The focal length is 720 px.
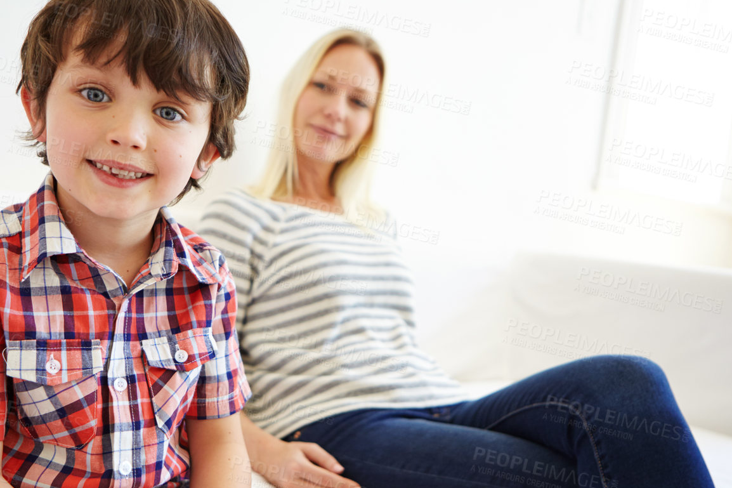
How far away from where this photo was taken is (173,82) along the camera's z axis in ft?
2.20

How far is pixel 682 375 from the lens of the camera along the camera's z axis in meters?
1.57

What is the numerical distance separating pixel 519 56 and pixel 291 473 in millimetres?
1529

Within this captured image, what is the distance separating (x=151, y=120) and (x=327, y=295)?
0.57m

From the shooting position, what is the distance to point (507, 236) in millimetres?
2171

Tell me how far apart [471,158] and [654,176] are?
2.95 feet

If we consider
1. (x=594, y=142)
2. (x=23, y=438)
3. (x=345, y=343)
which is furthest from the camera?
(x=594, y=142)

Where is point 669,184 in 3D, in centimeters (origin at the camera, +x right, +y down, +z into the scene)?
(107, -20, 268)

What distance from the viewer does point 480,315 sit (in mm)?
1772

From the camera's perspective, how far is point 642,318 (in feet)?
5.32

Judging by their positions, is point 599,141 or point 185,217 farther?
point 599,141

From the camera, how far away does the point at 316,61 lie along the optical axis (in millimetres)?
1409

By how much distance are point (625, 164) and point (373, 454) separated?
70.6 inches

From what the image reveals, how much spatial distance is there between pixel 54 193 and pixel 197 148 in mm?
150

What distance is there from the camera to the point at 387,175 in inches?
73.9

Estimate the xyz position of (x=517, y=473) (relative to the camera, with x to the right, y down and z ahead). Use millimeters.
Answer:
(201, 306, 968)

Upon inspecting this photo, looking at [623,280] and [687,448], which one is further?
[623,280]

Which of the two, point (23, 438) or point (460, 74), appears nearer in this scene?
point (23, 438)

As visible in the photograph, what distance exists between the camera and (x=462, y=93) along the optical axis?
2013mm

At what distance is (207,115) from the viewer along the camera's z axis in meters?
0.73

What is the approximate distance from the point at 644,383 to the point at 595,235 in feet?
5.20

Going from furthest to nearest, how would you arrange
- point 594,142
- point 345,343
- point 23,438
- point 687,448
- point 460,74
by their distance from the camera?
point 594,142 → point 460,74 → point 345,343 → point 687,448 → point 23,438

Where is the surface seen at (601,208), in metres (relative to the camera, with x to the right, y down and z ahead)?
(0.77, -0.11, 2.46)
